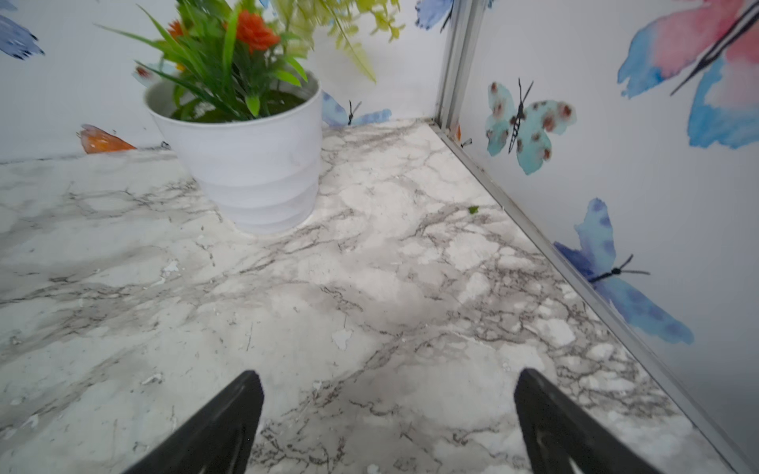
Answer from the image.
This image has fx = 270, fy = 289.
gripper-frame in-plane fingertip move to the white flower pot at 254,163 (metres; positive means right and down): -0.095, -0.045
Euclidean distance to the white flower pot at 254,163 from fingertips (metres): 0.169
